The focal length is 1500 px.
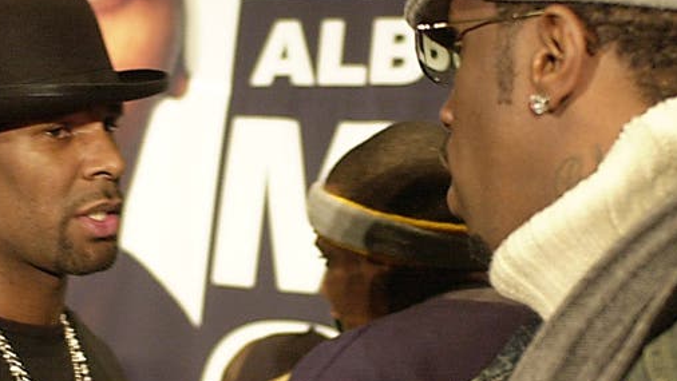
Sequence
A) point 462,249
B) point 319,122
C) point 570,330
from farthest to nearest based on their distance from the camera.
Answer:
point 319,122 → point 462,249 → point 570,330

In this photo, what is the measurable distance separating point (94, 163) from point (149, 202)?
2.92 m

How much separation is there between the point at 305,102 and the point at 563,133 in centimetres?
375

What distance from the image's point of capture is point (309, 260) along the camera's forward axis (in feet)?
16.3

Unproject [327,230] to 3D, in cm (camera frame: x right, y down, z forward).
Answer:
(-2, 6, 231)

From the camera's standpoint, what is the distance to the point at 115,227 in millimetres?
2245

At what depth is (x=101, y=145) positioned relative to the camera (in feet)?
7.43

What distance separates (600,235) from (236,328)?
12.5ft

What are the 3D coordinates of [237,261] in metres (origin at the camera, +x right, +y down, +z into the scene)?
(-0.34, 0.24, 5.06)

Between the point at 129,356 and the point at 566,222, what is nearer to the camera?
the point at 566,222

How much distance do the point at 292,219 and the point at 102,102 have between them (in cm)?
278

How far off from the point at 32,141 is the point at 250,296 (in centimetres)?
286

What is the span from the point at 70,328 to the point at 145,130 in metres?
2.84

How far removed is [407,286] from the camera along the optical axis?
2256mm

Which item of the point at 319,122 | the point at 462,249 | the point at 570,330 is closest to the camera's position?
the point at 570,330

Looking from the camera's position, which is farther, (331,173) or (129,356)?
(129,356)

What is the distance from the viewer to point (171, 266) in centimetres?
510

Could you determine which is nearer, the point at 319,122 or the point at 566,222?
the point at 566,222

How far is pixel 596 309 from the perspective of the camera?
4.04ft

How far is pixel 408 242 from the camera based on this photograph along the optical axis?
2.24 metres

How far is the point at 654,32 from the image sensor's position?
1.30 meters

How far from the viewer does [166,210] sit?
5.12m

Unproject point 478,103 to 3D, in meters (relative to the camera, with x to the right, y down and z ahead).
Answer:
(0.13, -0.08, 1.42)
